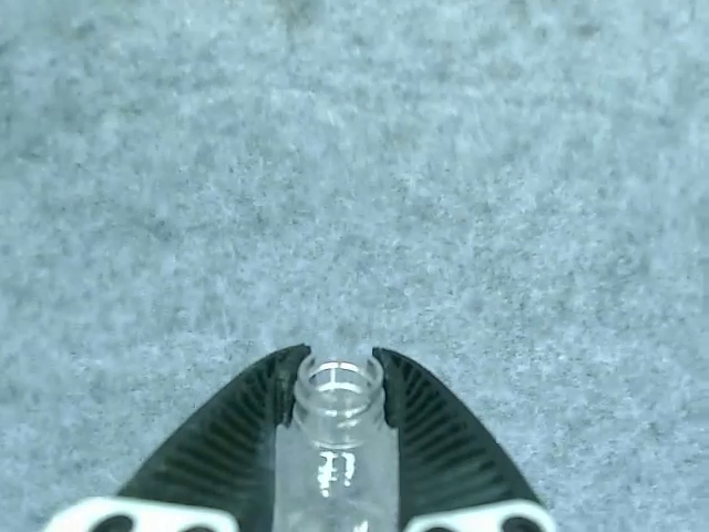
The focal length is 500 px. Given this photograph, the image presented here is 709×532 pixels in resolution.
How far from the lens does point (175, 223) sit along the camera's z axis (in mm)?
151

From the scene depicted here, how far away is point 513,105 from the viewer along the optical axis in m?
0.15

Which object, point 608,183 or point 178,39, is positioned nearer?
point 178,39

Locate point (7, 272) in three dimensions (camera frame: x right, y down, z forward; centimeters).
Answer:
(-10.8, 0.2, 15.0)

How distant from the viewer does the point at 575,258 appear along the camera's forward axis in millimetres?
166

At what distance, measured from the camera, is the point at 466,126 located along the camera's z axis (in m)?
0.15

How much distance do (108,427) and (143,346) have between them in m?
0.03

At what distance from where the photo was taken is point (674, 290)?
0.564ft

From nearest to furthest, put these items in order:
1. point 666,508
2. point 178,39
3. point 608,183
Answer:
1. point 178,39
2. point 608,183
3. point 666,508

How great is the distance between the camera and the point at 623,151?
0.16m

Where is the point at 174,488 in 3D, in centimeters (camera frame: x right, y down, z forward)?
(-3.0, 3.4, 7.7)

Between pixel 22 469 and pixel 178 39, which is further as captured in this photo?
pixel 22 469

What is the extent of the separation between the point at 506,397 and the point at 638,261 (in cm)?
6.4

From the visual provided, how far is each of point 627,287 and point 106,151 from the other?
17.0 cm

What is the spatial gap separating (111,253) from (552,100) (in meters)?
0.14

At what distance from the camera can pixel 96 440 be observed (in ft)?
0.54

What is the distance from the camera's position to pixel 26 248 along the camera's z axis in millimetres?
149
